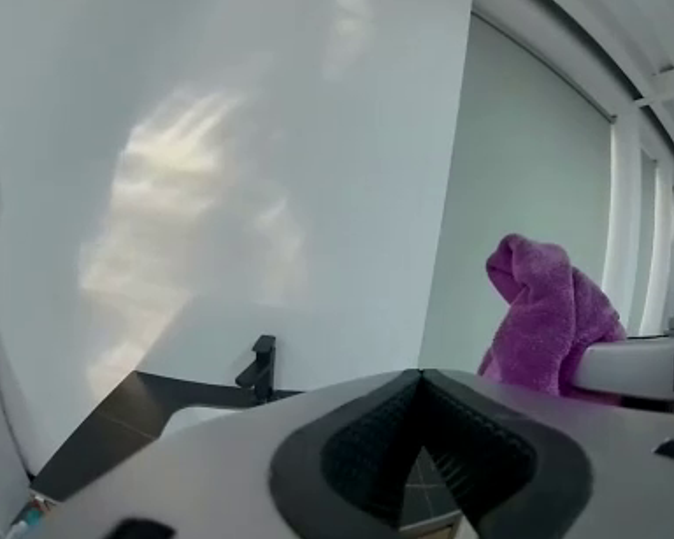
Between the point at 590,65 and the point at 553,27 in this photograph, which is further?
the point at 590,65

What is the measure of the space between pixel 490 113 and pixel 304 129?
95.3 cm

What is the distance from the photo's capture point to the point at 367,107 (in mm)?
774

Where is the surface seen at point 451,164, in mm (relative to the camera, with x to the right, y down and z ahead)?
(482, -462, 1013)

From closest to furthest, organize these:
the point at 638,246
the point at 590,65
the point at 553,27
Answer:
1. the point at 553,27
2. the point at 590,65
3. the point at 638,246

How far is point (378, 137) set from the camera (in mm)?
792

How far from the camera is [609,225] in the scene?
1.31m

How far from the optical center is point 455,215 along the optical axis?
1038 mm

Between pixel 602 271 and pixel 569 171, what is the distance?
0.88 meters

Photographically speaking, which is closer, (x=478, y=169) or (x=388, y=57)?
(x=388, y=57)

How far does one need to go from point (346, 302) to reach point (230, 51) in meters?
0.88

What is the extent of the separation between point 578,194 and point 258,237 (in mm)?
1859

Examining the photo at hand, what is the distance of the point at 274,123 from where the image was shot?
0.74m

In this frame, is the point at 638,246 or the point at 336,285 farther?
the point at 638,246

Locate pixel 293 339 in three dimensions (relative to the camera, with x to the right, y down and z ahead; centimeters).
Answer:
(-13.4, 21.2, 82.6)

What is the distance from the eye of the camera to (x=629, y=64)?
2.477 ft

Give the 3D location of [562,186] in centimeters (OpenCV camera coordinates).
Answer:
(133.9, -49.5, 116.5)

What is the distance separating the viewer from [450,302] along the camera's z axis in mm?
1071

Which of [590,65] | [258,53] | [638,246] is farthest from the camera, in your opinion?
[638,246]

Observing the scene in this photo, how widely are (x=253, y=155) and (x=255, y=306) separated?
432 mm

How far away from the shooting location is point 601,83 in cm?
100.8

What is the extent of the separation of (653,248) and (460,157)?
2.75 meters

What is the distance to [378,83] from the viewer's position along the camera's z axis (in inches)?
30.19
